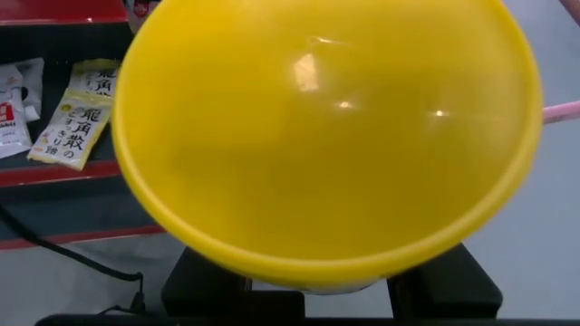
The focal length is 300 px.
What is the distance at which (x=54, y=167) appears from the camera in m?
0.671

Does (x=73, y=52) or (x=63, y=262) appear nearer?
(x=73, y=52)

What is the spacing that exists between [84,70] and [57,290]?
29.73 inches

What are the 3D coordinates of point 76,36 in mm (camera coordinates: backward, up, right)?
(-719, 311, -519)

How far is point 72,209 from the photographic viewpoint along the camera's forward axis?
103.6 cm

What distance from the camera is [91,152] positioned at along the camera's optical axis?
0.687 metres

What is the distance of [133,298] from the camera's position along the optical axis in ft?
3.296

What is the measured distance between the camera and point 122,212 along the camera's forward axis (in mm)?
1038

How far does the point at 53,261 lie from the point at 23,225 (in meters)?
0.156

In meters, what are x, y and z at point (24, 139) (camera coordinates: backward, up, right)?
(-0.676, 0.056, -0.607)

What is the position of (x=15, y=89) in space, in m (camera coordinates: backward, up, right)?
(-0.693, 0.176, -0.640)

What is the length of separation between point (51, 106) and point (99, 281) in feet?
2.042

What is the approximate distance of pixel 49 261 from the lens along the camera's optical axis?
1.038 meters

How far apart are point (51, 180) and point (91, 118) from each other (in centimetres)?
17.6

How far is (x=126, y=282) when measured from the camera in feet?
3.363

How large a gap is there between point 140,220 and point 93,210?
0.548 feet

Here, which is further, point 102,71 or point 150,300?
point 150,300

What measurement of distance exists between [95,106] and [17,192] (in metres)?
0.420

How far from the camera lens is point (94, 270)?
1.037 m

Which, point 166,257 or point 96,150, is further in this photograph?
point 166,257

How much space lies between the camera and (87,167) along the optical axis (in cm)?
68.4
